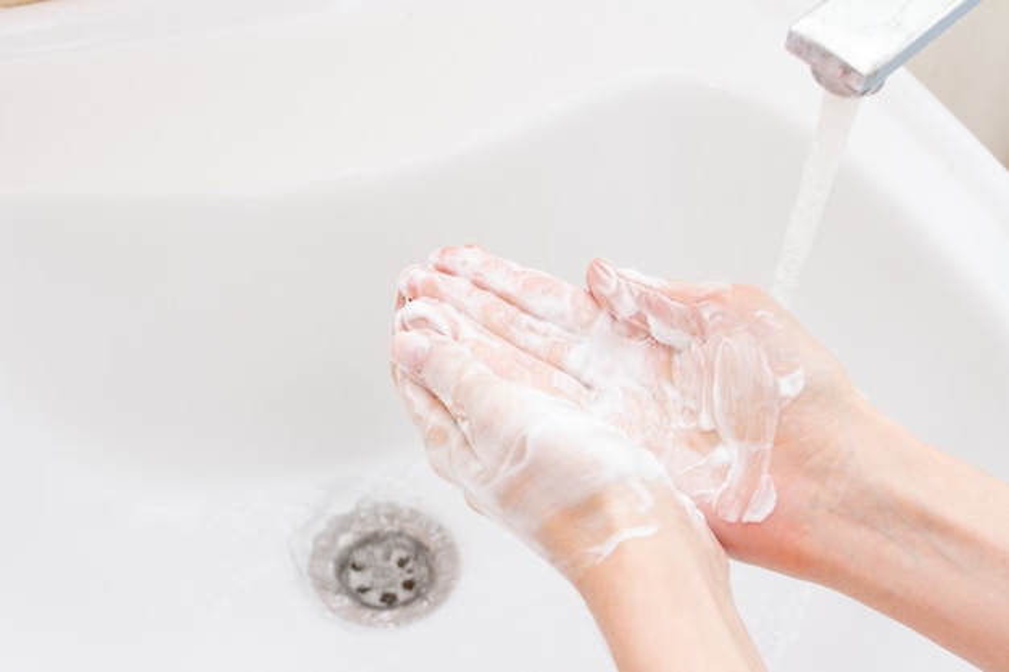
Kindly provide the distance between point 827,484 and the metal drain strainer at pixel 382,564. (Unit: cm) No need to be exact. Return JSON.
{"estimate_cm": 24}

Point 827,484 or point 344,384: which one is farther away from the camera? Return JSON.
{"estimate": "point 344,384"}

From the camera, how far is the metal drain strainer? (Unit: cm) No need to be exact. Return JSON.
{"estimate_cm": 81}

How far is point 24,432 from me, looking through this camera? (Unit: cm) No need to be exact. Return JSON.
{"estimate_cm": 77}

Does point 120,566 sit beyond the 55 cm mark from the camera? Return JSON.
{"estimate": true}

How far are point 120,566 and point 24,432 from each other? (Unit: cm) No need to be exact. Return JSON.
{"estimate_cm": 8}

